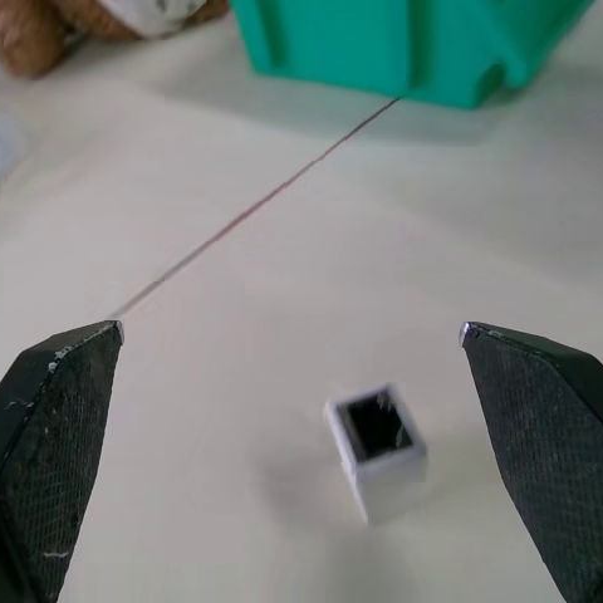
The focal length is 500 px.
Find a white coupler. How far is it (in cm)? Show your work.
Location: (380, 452)
Edge pixels: (363, 394), (400, 505)
Size in the image = √((400 − 363)² + (505 − 394)²) = 117 px
Physical size ≈ 2.9 cm
Distance = focal length × physical size / size in the image = 500 × 2.9 / 117 = 12.4 cm
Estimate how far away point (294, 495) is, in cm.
13.7
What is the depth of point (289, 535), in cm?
13.0
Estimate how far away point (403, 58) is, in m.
0.229
